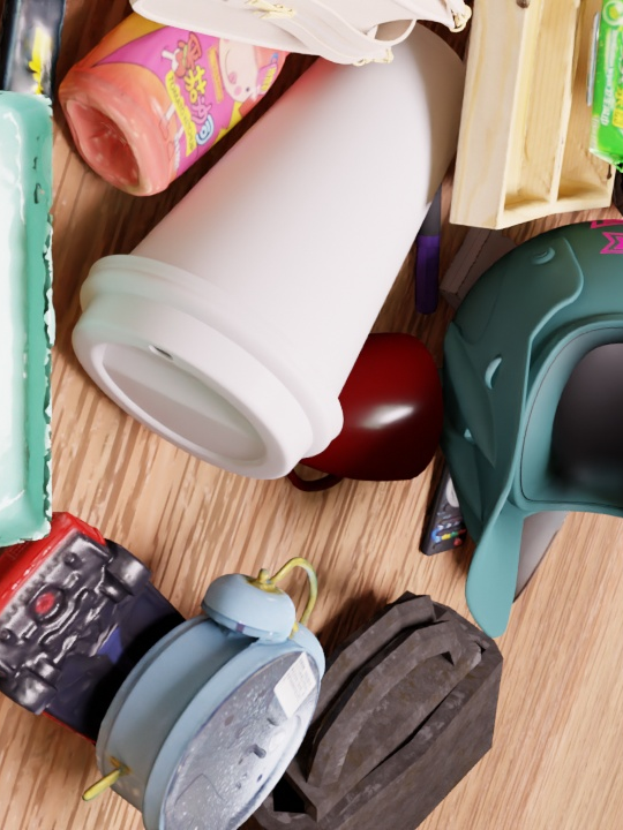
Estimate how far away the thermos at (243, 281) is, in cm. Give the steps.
Edge pixels: (424, 25), (240, 476)
Real size across the view ≈ 23.6 cm
Size in the image = √((424 − 240)² + (476 − 25)²) = 487 px
Focal length ≈ 1060 px
Distance = focal length × real size / size in the image = 1060 × 23.6 / 487 = 51.4 cm
